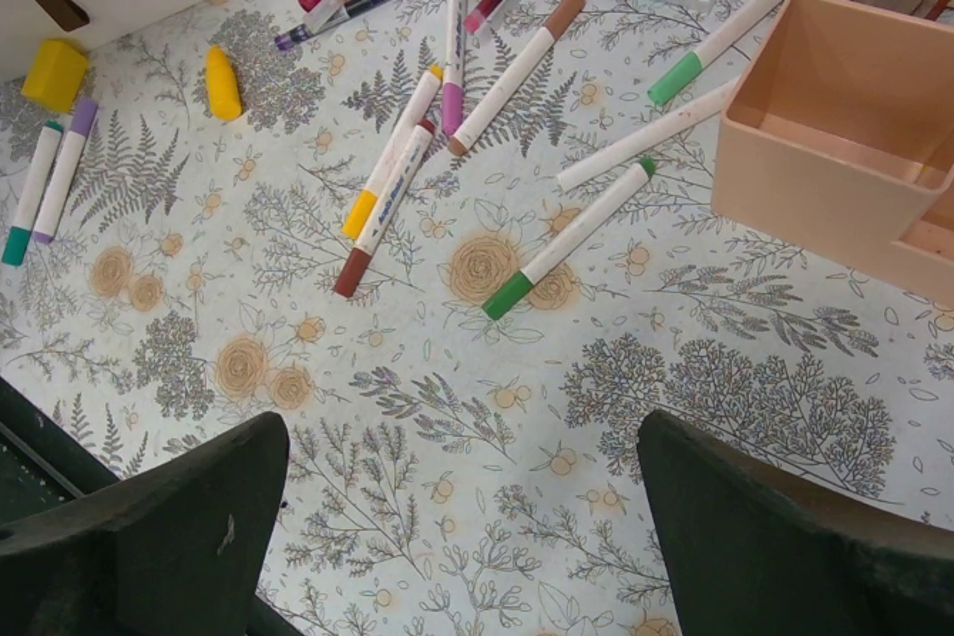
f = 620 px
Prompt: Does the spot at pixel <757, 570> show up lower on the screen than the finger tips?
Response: Yes.

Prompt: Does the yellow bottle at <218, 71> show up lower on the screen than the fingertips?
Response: No.

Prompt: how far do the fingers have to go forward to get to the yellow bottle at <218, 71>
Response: About 35.5cm.

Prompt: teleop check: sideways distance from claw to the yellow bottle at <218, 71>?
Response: 17.8cm left.

